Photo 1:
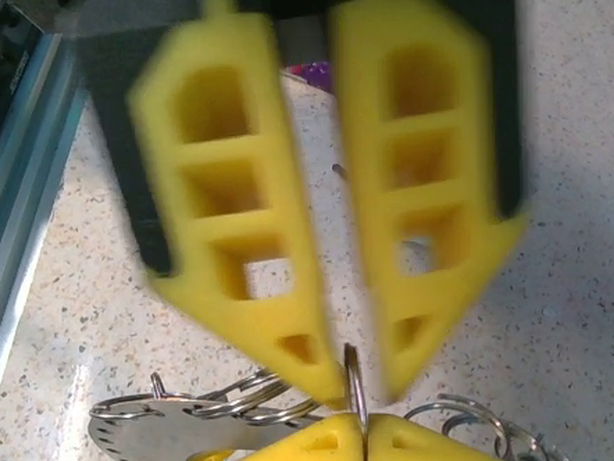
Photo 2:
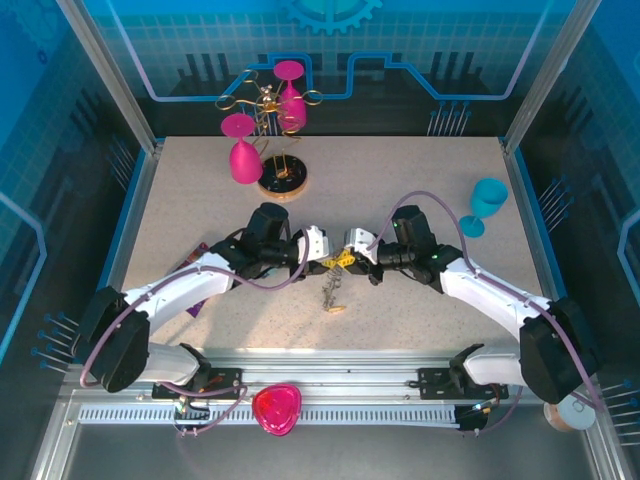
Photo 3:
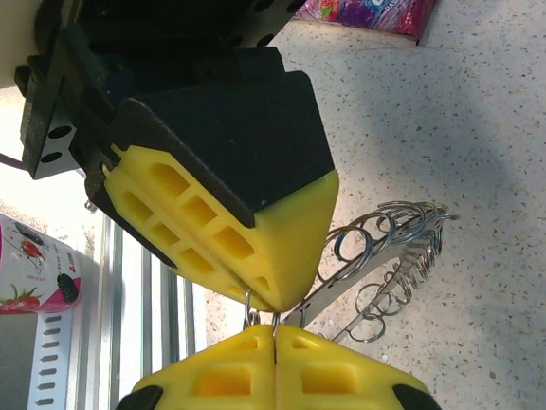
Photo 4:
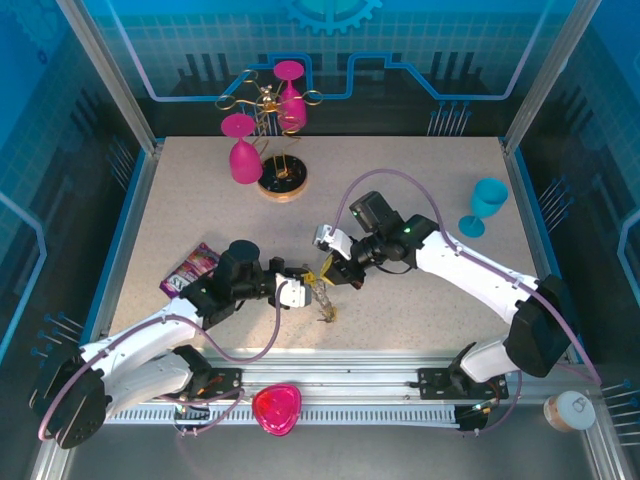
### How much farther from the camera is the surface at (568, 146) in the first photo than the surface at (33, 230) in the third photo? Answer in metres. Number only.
0.073

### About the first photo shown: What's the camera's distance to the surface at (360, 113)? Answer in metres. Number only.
0.080

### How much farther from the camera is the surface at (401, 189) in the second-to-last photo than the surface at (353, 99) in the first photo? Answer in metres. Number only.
0.198

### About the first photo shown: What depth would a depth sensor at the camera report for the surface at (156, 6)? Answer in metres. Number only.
0.079

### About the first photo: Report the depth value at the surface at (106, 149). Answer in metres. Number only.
0.081

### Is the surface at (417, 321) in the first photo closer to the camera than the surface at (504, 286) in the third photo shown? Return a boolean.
true

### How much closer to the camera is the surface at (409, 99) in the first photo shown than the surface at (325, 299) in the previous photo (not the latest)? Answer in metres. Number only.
0.030

